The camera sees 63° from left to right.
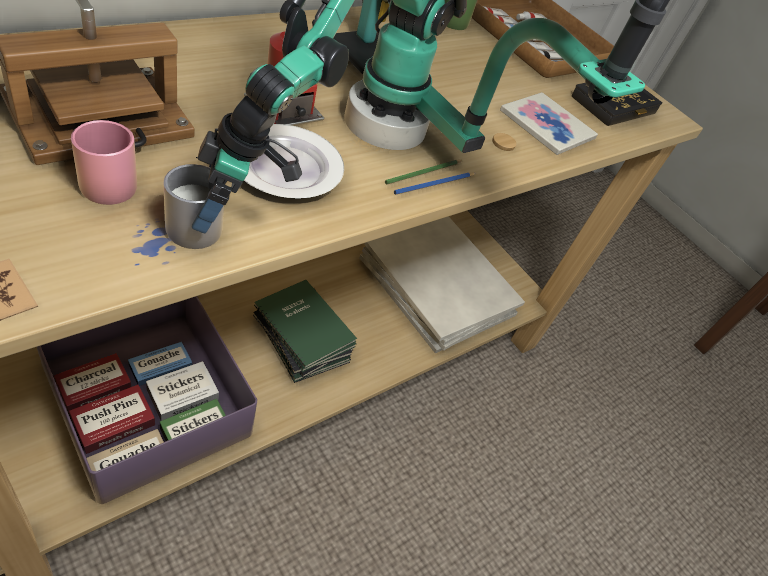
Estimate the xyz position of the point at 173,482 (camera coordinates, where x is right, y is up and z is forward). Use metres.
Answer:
(-0.416, -0.385, 1.236)

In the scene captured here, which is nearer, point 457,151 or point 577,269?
point 457,151

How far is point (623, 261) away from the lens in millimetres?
2361

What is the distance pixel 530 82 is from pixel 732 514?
1.316 m

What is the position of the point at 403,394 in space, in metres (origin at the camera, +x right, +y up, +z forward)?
(0.054, -0.296, 1.739)

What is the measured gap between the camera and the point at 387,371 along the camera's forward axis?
1531mm

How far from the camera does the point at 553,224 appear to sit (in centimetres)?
241.0

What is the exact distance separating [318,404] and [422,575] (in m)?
0.457

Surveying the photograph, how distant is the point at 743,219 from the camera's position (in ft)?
7.770

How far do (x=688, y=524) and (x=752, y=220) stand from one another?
1.243m

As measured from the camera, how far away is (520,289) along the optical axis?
6.014ft

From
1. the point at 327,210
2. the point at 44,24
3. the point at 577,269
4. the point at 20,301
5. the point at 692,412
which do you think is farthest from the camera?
the point at 692,412

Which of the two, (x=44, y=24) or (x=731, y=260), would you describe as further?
(x=731, y=260)

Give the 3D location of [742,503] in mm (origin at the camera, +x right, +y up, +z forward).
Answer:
(1012, -608, 1764)

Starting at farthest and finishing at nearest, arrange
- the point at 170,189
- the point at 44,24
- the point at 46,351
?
1. the point at 46,351
2. the point at 44,24
3. the point at 170,189

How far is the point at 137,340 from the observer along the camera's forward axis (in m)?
1.421

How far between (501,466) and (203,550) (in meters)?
0.773

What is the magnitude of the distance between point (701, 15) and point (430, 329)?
5.441ft

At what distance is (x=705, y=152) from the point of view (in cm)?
240.9

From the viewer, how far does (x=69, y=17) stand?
1.053 metres

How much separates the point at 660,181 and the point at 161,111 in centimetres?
223.2

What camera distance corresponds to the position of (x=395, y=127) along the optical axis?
1.004 m

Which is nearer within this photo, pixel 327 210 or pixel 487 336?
pixel 327 210
